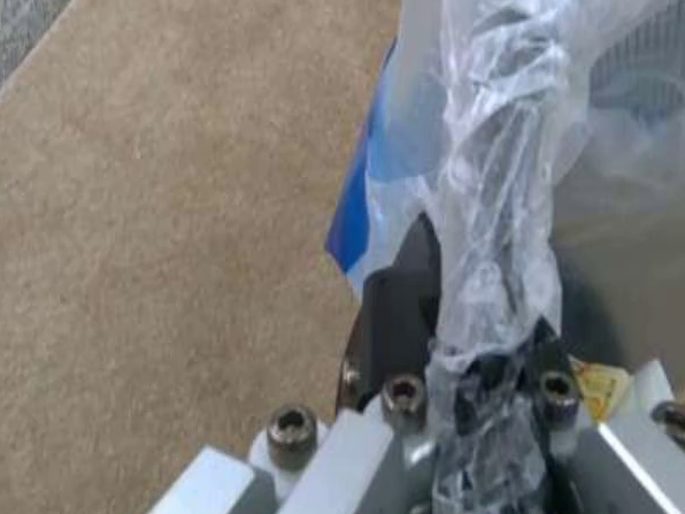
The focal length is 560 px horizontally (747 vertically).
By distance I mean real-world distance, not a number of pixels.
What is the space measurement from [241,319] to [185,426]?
2.80 inches

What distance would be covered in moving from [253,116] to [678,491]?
0.47 meters

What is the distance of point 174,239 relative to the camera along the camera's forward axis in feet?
1.52

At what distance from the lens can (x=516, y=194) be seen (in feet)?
0.36

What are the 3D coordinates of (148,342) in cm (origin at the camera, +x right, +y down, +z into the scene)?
(-14.3, 4.7, 42.9)

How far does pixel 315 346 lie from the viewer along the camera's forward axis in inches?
16.84

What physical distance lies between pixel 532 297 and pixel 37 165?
48.7 centimetres

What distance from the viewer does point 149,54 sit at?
1.779 feet

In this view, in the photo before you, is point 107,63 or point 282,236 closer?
point 282,236

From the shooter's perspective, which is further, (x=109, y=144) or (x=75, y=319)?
(x=109, y=144)

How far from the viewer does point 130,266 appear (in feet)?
1.49

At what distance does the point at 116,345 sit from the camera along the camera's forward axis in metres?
0.43

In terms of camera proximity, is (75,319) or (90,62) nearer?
(75,319)

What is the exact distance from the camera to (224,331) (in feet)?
1.42

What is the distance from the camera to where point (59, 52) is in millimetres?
543

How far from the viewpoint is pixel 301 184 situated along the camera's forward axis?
484 millimetres

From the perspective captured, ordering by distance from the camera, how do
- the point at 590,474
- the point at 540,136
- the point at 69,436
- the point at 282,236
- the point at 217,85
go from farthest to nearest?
the point at 217,85
the point at 282,236
the point at 69,436
the point at 540,136
the point at 590,474

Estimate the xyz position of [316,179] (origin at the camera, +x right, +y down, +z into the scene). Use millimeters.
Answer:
(-21, -50, 486)

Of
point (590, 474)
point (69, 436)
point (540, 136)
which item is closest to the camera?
point (590, 474)

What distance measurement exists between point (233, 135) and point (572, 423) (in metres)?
0.44

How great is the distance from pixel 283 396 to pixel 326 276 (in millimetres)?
80

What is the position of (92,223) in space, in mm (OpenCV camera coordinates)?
(-200, -20, 468)

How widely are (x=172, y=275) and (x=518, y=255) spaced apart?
15.01 inches
